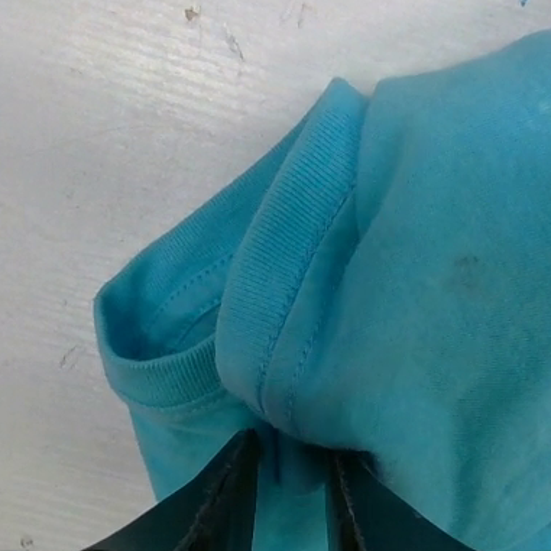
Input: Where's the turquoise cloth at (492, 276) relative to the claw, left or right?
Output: Going by the photo, right.
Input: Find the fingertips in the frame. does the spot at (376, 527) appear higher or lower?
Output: In the frame, the spot at (376, 527) appears lower than the fingertips.
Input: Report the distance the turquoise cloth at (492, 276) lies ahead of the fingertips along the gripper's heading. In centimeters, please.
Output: Still 1.1 centimeters.
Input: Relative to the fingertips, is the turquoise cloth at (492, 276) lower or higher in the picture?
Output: In the picture, the turquoise cloth at (492, 276) appears higher than the fingertips.
